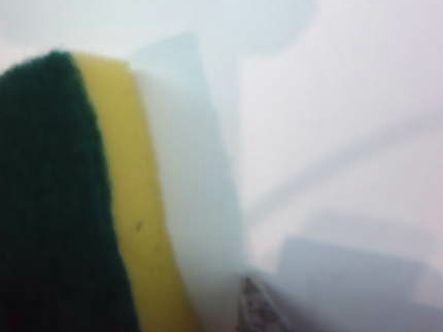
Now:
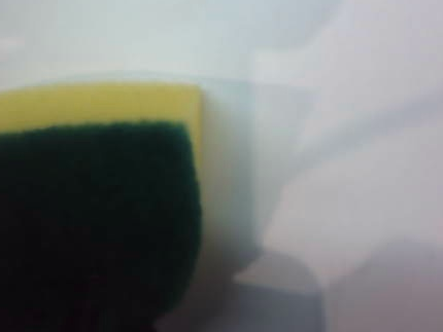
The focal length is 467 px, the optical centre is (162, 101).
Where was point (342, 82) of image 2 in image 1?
[335, 121]
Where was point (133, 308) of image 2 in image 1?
on the gripper
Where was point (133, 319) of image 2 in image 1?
on the gripper
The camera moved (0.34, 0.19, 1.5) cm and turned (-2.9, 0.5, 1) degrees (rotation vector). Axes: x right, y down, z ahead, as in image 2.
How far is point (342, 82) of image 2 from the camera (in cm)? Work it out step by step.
Match in image 1: (335, 121)
Lens distortion: small
Without the rotation = (335, 121) rotated by (2.9, -0.5, -1) degrees = (330, 94)
Parallax in x = 330 - 342 = -12 px
Pixels from centre = 330 - 162 = 168 px
Depth = (focal length * move right - pixels from centre * move ahead) / parallax = (467 * 0.34 - 168 * 1.5) / (-12) = (158.78 - 252) / (-12) = -93.22 / (-12) = 7.8 cm
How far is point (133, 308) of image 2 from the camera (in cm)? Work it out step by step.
Match in image 1: it moves with the camera, so can't triangulate
Depth by eye ≈ 8.6 cm
